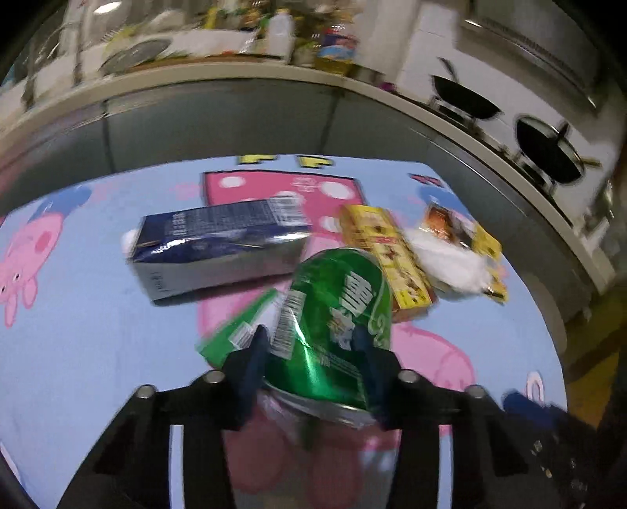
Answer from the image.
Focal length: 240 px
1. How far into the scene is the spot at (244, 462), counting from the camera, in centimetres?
10.8 cm
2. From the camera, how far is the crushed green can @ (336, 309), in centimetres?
11.3 cm
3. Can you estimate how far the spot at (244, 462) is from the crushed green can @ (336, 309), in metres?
0.113 m
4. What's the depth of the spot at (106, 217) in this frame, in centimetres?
19.0 cm
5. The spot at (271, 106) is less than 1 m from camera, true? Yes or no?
yes
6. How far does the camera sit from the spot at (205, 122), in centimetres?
50.0 cm
